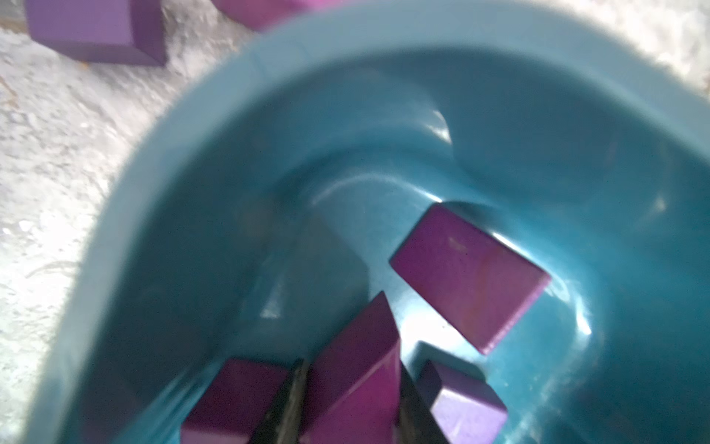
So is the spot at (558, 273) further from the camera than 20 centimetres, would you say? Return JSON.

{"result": false}

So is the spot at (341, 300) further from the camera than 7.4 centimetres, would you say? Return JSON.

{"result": true}

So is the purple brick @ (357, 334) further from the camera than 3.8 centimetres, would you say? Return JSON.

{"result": true}

